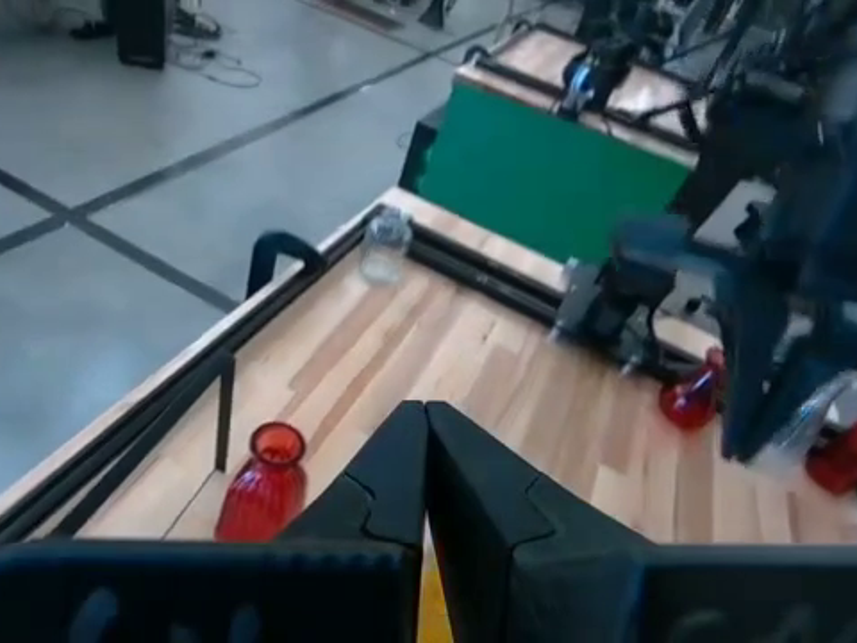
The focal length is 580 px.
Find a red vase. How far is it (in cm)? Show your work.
Position in the image: (263, 502)
Edges: (237, 477), (303, 498)
Apparent span = √((303 - 237)² + (498 - 477)²) = 69 px
Physical span ≈ 4.9 cm
Depth = focal length · physical span / apparent span = 580 · 4.9 / 69 = 41.2 cm
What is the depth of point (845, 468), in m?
0.692
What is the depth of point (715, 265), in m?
0.267
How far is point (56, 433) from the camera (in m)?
1.454
